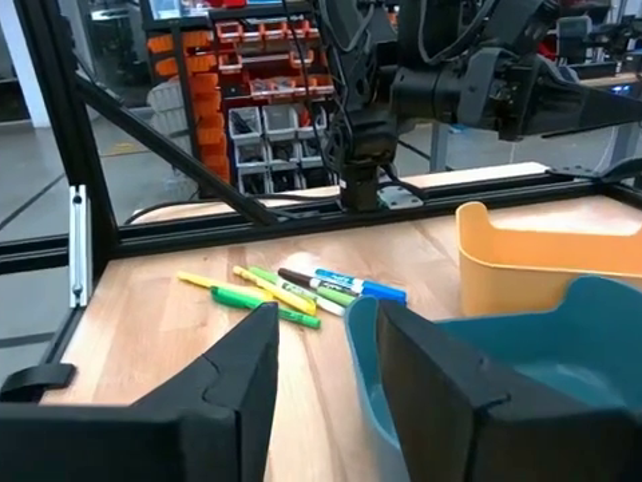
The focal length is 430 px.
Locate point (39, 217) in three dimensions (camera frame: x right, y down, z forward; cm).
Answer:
(-196.9, -16.4, 282.1)

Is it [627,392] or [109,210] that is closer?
[627,392]

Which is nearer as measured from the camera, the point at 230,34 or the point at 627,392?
the point at 627,392

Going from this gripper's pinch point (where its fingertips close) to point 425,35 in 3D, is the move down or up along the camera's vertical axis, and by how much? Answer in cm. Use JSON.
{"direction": "up", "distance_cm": 20.6}

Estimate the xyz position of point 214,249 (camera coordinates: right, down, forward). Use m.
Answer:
(-0.144, 0.012, 0.568)

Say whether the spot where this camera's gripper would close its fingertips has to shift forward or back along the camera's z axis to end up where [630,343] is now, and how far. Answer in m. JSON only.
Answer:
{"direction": "forward", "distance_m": 0.200}

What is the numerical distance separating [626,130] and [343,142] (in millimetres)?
2779

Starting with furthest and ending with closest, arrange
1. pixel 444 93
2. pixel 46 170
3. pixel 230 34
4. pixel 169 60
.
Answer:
pixel 46 170
pixel 169 60
pixel 230 34
pixel 444 93

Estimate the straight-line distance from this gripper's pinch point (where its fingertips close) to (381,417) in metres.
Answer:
0.229

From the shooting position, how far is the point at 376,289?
44.7 cm

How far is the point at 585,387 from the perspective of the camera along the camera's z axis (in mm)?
332

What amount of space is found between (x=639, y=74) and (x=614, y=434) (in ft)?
9.460

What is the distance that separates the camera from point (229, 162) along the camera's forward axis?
2.361 meters

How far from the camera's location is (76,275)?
0.466m

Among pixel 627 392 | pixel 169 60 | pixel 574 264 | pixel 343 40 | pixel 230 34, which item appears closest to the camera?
pixel 627 392

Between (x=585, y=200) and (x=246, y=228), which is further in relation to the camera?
(x=585, y=200)

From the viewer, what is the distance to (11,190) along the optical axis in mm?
3354

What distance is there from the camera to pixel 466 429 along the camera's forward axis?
6.4 cm

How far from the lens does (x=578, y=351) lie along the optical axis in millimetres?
340

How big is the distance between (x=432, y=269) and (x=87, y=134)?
43.5 centimetres

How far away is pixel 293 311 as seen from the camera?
43.4 cm

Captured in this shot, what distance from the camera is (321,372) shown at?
0.356 m

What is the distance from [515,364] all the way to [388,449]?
18.2cm

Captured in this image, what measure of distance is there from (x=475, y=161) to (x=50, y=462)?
369.7 centimetres

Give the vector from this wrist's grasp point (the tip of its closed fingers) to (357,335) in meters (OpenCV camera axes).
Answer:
(0.024, 0.045, 0.187)

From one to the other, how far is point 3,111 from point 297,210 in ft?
19.169

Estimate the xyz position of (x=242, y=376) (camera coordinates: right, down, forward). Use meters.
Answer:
(-0.012, 0.021, 0.065)
